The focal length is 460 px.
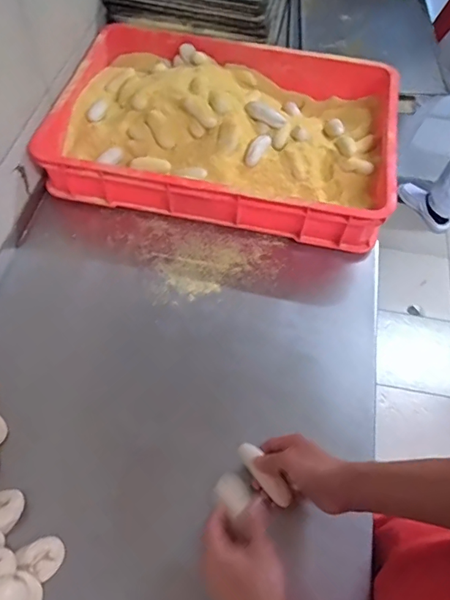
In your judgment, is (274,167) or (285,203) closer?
(285,203)

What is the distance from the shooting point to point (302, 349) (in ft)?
2.358

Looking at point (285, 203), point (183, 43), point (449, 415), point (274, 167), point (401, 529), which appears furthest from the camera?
point (449, 415)

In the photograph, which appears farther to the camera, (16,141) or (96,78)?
(96,78)

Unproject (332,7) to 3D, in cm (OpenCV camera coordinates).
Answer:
(27.5, -74.7, 118.0)

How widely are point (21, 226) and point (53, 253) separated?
0.083 meters

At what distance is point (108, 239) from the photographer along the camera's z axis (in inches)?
31.65

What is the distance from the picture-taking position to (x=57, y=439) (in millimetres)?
618

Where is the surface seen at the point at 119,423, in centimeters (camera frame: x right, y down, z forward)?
(-14.8, 17.2, 64.5)

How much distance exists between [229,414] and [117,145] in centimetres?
52.4

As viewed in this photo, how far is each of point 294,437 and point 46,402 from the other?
34.1 cm

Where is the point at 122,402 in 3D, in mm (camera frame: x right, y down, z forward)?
(-146, 145, 655)

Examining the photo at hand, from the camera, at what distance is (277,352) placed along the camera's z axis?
28.16 inches

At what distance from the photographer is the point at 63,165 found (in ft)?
2.472

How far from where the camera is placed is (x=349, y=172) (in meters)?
0.832

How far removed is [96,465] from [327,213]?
0.498 m

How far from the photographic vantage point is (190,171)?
0.807m

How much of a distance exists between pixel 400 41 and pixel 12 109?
37.27 inches

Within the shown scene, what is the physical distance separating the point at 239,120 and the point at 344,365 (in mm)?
471

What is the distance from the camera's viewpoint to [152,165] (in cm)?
81.8

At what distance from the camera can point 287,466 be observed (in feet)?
1.770

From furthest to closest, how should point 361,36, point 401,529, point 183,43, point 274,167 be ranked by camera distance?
point 361,36, point 183,43, point 274,167, point 401,529
